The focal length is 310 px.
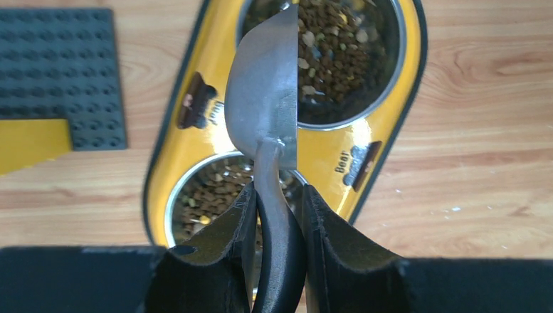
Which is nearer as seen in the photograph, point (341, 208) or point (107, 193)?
point (341, 208)

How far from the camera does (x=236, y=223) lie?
0.095 m

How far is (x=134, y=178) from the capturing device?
31.3cm

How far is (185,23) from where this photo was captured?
0.284 metres

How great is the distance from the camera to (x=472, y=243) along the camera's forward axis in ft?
1.109

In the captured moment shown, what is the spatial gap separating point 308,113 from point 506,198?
0.809 ft

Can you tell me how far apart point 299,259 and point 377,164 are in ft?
0.733

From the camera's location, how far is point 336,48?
0.278 meters

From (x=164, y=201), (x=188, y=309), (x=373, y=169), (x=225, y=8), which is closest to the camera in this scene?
(x=188, y=309)

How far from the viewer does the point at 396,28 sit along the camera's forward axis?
9.83 inches

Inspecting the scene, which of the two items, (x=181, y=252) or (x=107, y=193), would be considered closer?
(x=181, y=252)

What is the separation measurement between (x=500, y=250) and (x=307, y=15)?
0.334 metres

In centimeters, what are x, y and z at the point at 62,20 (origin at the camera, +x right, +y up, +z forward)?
(-19.0, 12.1, 27.4)

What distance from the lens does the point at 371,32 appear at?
0.272 meters

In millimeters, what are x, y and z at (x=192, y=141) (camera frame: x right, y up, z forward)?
(-71, 12, 262)

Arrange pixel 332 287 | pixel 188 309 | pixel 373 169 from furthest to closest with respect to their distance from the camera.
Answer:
pixel 373 169 → pixel 332 287 → pixel 188 309

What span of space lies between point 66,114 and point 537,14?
1.517 ft

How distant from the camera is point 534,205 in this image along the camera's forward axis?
13.00 inches

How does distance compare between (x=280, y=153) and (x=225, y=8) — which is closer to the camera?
(x=280, y=153)

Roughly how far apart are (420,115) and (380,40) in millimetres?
92

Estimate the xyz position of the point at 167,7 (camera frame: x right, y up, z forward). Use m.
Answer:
(-0.099, 0.136, 0.281)

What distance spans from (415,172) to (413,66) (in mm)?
115

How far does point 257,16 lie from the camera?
0.252 metres
